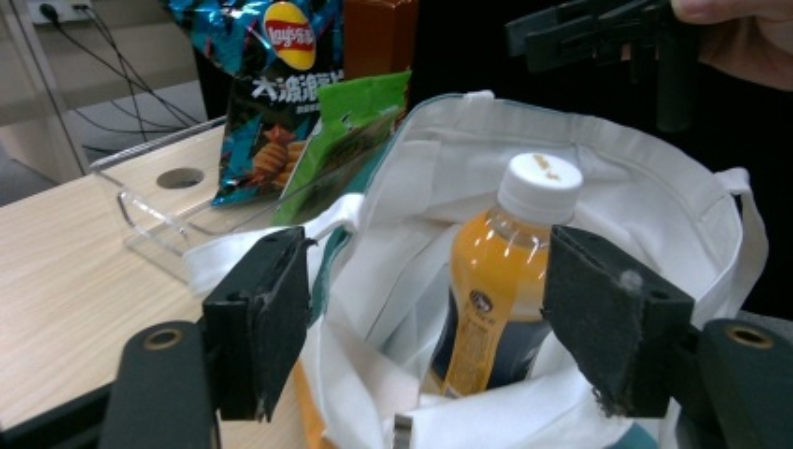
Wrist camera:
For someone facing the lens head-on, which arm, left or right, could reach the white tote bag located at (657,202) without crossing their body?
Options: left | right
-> left
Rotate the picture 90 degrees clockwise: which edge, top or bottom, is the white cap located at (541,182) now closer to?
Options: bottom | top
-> bottom
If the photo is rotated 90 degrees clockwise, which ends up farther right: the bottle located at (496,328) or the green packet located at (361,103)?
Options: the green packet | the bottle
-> the green packet
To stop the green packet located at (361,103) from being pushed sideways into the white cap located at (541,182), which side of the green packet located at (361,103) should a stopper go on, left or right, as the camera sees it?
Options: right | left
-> right
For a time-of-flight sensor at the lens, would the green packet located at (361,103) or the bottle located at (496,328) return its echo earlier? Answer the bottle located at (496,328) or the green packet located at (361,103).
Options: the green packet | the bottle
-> the bottle
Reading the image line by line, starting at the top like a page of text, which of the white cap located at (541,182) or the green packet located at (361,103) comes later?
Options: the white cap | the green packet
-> the white cap
